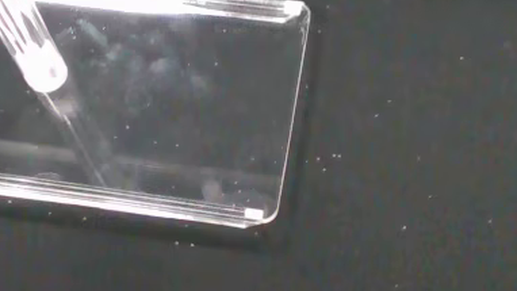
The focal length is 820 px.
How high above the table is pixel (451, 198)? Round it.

Its height is 0 centimeters.

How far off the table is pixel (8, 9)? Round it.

Its height is 6 centimeters.

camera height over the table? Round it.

It's 28 centimeters up.

